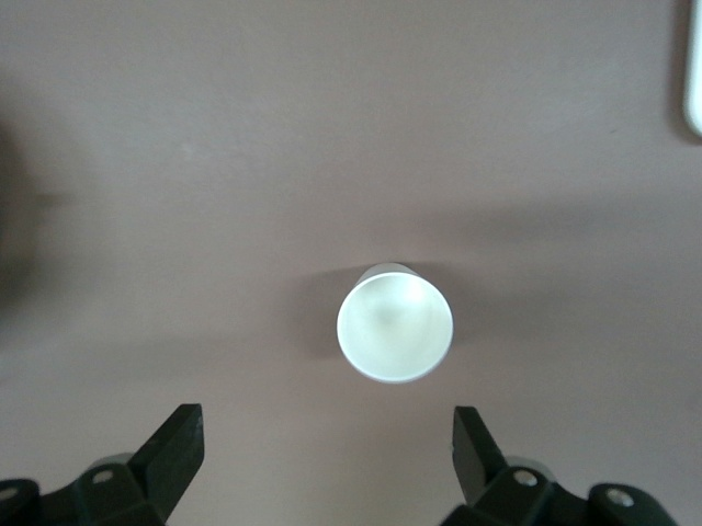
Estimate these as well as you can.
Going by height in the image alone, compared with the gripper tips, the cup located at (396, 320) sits higher.
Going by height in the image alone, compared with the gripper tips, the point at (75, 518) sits lower.
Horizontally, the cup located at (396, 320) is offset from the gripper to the right.
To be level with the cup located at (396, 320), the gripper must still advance 20.2 cm.
